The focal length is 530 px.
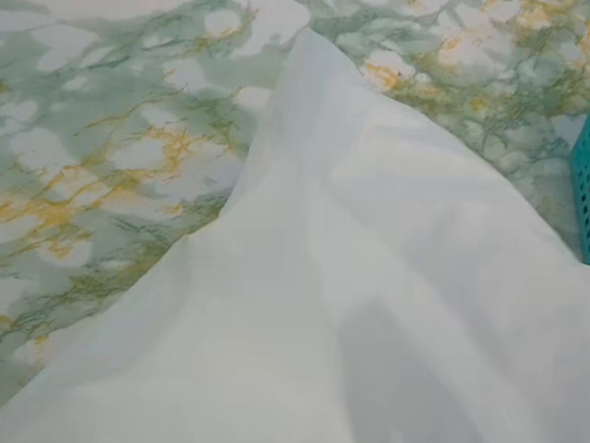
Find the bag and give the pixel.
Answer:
(438, 406)

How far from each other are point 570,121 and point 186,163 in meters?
0.342

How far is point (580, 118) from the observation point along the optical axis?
1.523 feet

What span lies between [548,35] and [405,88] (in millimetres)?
189

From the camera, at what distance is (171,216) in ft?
1.208

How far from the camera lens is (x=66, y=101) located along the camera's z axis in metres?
0.392

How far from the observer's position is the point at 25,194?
0.362 metres

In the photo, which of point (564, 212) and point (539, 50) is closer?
point (564, 212)

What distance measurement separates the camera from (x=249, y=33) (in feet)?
1.438

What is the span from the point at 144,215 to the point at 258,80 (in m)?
0.130

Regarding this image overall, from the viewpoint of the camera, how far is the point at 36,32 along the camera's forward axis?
410 mm

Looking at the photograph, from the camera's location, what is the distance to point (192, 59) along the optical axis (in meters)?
0.421

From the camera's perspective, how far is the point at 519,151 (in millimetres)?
437

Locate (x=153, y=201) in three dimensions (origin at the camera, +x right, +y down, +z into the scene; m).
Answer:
(-0.085, -0.014, 0.371)

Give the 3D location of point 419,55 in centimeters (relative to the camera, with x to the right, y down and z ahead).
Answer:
(11.5, -14.0, 45.9)

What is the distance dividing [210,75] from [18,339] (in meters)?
0.201

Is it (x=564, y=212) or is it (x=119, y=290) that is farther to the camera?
(x=564, y=212)
